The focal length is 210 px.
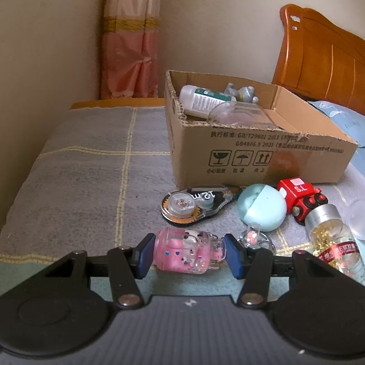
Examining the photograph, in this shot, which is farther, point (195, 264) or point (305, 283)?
point (195, 264)

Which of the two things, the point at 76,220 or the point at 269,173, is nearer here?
the point at 76,220

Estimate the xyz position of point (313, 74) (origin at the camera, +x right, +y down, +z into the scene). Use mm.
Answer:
(755, -642, 925)

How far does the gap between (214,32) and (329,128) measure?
0.985m

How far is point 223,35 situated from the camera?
939 millimetres

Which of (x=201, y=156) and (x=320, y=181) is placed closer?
(x=201, y=156)

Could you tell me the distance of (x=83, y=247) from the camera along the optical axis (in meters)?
0.156

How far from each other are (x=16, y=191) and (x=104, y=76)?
691 mm

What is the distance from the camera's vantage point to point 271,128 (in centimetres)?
18.8

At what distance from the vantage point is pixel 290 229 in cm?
19.7

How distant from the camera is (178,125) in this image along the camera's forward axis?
0.590 ft

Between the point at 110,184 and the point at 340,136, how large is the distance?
0.326 meters

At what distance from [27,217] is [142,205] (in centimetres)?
12.1

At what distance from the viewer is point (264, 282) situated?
0.065 m

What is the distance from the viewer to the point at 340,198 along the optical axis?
24.4 centimetres

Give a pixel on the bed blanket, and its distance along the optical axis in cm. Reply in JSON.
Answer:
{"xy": [80, 180], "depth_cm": 21.3}

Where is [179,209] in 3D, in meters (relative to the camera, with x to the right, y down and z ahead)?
(-0.003, 0.025, 0.190)

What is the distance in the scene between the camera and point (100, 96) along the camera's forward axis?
0.814 meters
